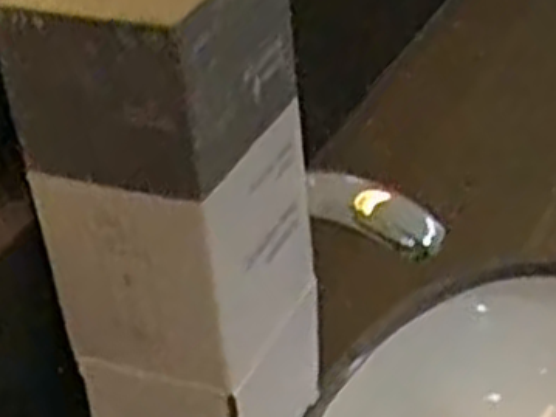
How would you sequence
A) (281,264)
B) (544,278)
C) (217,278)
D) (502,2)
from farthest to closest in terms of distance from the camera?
(502,2), (544,278), (281,264), (217,278)

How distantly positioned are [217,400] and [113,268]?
0.103 metres

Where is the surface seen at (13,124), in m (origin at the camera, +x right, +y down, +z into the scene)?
(-0.142, -0.045, 0.614)

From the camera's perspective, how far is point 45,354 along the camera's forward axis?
699 millimetres

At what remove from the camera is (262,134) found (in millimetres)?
630

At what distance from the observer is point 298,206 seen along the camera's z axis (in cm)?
69.4

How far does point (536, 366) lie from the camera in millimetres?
979

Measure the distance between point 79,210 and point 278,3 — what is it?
15.5 cm

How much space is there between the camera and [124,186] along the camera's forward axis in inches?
23.62

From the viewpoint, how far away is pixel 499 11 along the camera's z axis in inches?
53.86

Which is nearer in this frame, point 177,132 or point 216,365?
point 177,132

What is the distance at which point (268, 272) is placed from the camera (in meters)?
0.673

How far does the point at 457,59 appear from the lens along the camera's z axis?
149.9 centimetres

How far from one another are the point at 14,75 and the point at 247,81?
119mm

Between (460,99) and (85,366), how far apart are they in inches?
38.09

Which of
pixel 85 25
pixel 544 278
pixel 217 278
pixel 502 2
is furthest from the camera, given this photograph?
pixel 502 2

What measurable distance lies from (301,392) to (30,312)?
201 mm

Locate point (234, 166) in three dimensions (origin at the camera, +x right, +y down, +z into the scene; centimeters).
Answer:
(-2.3, -2.2, 60.4)

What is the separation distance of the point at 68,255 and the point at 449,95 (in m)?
0.989

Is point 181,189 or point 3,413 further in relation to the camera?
point 3,413

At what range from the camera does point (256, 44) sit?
600 millimetres

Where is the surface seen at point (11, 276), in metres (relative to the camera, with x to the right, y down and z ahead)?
(-0.159, 0.041, 0.681)
